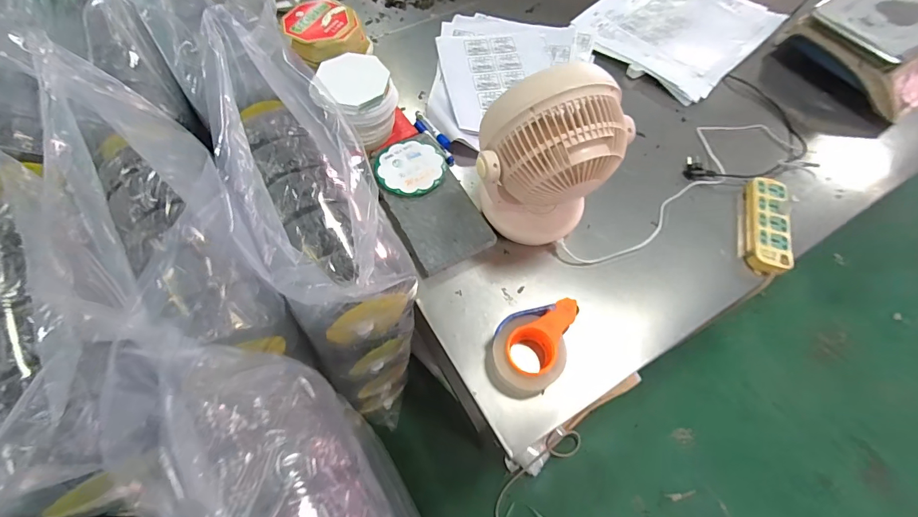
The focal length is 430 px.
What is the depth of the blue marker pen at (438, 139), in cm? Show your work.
Edge pixels: (416, 120), (454, 161)
Actual size parallel to the image plane ~ 12.3 cm
Apparent size = sqrt((454 - 416)**2 + (161 - 120)**2) = 56 px
Distance = focal length * actual size / apparent size = 430 * 12.3 / 56 = 94.4 cm
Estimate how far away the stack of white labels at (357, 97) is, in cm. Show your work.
Edge pixels: (328, 60), (383, 144)
Actual size parallel to the image plane ~ 20.5 cm
Apparent size = sqrt((383 - 328)**2 + (144 - 60)**2) = 100 px
Distance = focal length * actual size / apparent size = 430 * 20.5 / 100 = 88.2 cm
